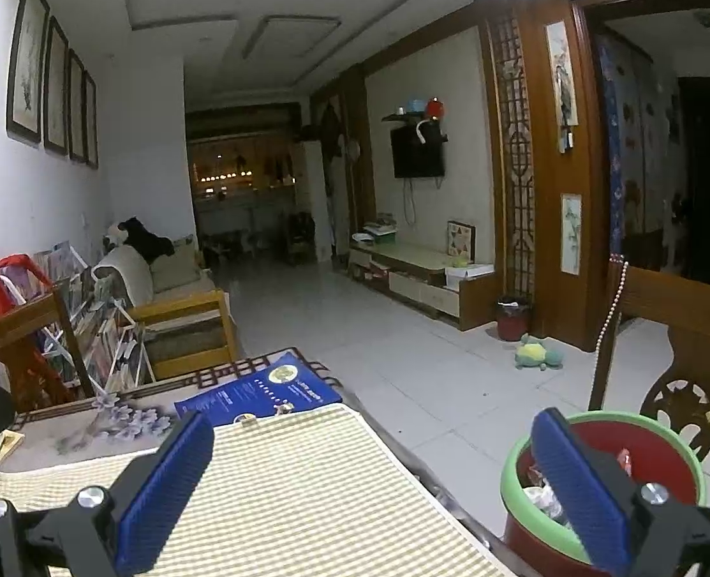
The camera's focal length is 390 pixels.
> distance camera the spot at pixel (330,13)
[a] 5.3 m
[b] 2.6 m
b
> depth from camera for the spot at pixel (115,342)
[a] 0.7 m
[b] 1.5 m
[c] 0.4 m
[d] 3.0 m
b
> the camera and the spot at pixel (163,149) less than 5 m apart?
[a] Yes
[b] No
a
> Which of the spot at pixel (486,317) and the spot at pixel (138,193) is at the greater distance from the camera?
[a] the spot at pixel (138,193)
[b] the spot at pixel (486,317)
a
> how far away is the spot at pixel (115,342) from the spot at pixel (367,97)
[a] 3.5 m
[b] 7.6 m
a
> Does the spot at pixel (367,97) fall at a range of less than 9.5 m from the camera?
[a] Yes
[b] No
a
> What depth would a depth sensor at the camera report for the spot at pixel (61,115)?
[a] 1.1 m
[b] 1.6 m
[c] 2.4 m
[d] 3.6 m
b
